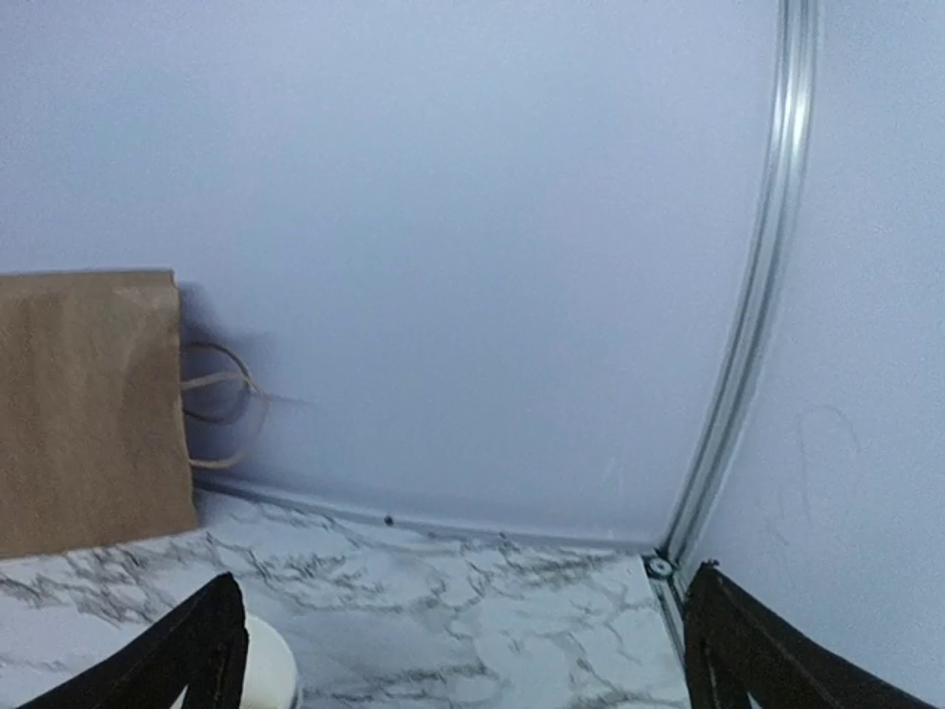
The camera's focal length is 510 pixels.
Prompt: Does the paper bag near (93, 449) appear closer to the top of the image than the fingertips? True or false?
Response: True

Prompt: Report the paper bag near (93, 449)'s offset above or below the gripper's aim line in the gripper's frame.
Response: 153 millimeters down

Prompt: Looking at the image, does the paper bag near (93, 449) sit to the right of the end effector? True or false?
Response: False

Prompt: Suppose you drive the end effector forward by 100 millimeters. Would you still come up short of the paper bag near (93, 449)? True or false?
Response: True

